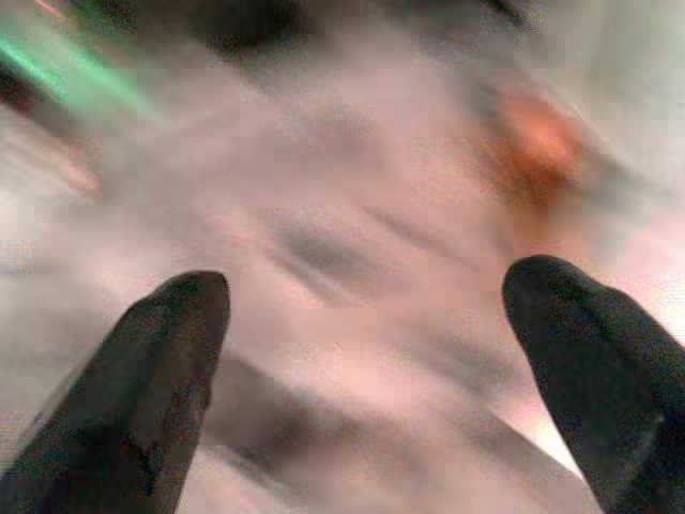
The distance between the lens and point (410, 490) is 79.9 centimetres.
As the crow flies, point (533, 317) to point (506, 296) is 1.9 centimetres.
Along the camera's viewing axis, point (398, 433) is 83.0 centimetres out.
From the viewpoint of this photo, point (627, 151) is 84.0 centimetres away.
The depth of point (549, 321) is 8.2 centimetres.
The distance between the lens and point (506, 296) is 10.8 centimetres.
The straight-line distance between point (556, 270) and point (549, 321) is 1.2 centimetres.
